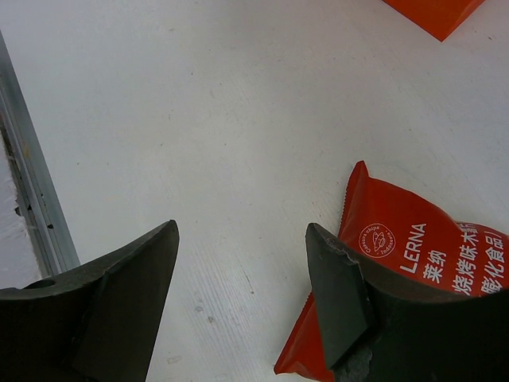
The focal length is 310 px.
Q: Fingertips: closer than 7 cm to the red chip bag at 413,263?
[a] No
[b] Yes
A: a
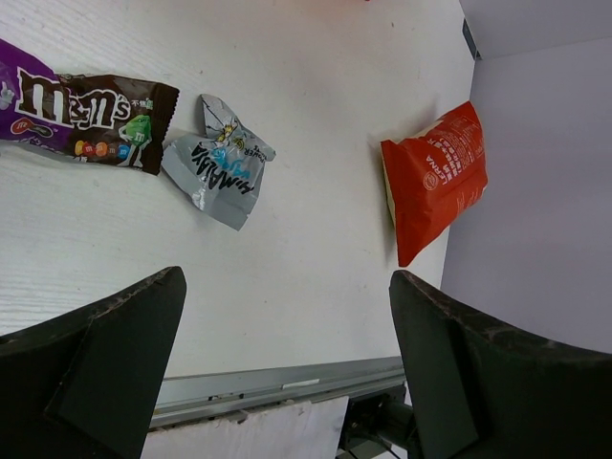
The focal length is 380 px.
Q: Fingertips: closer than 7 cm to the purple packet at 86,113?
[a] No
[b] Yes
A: a
